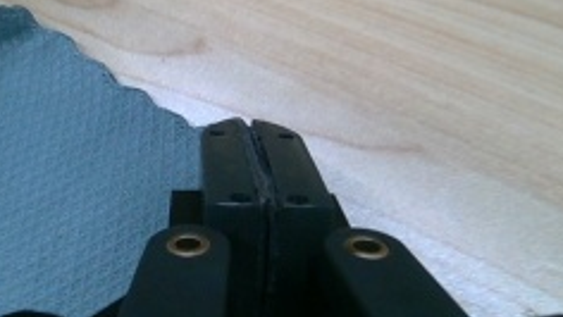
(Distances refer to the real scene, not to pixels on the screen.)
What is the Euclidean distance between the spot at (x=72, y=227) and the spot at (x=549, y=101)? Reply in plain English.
Straight-line distance, the spot at (x=72, y=227) to the spot at (x=549, y=101): 0.123 m.
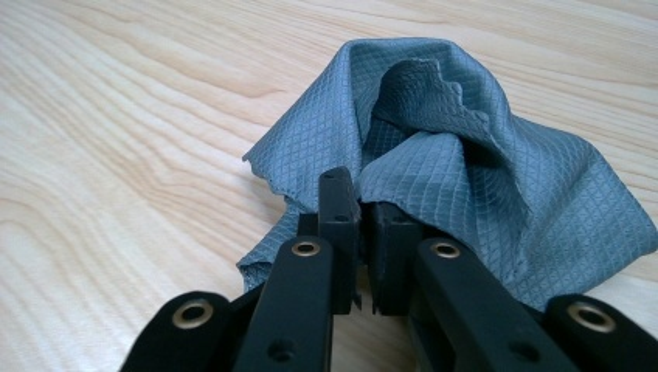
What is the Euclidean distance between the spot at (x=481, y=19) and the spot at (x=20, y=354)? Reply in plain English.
Straight-line distance, the spot at (x=481, y=19) to the spot at (x=20, y=354): 0.265 m.
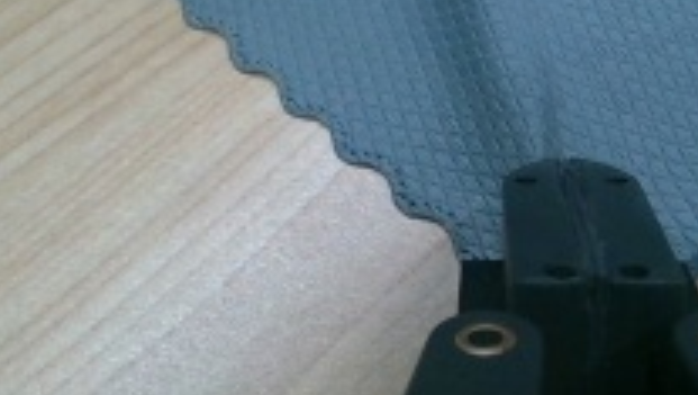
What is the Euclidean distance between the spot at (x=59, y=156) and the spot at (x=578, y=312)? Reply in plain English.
Straight-line distance, the spot at (x=59, y=156) to the spot at (x=578, y=312): 0.097 m.
